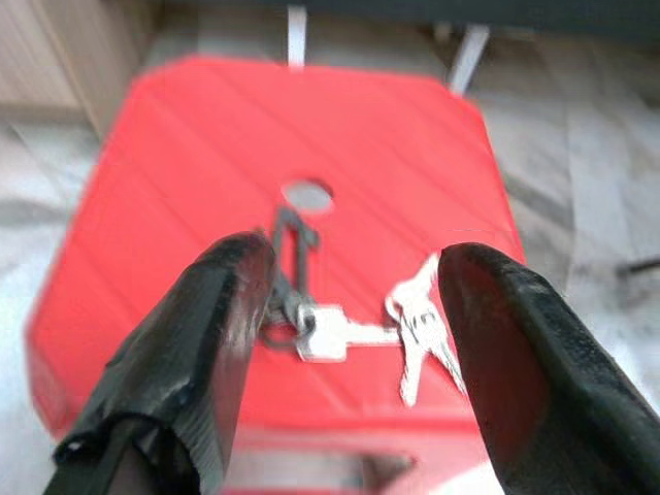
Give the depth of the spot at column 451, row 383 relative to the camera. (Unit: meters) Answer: The spot at column 451, row 383 appears at a camera distance of 0.190 meters.
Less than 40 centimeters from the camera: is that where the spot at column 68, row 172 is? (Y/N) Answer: N
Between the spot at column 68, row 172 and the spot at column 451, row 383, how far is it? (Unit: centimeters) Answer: The distance of the spot at column 451, row 383 from the spot at column 68, row 172 is about 85.8 centimeters.
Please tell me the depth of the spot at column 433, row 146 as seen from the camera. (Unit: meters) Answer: The z-distance from the camera to the spot at column 433, row 146 is 0.285 meters.
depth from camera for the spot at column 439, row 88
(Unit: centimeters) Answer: The spot at column 439, row 88 is at a depth of 32.5 centimeters.
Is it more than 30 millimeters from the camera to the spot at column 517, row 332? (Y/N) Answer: Y
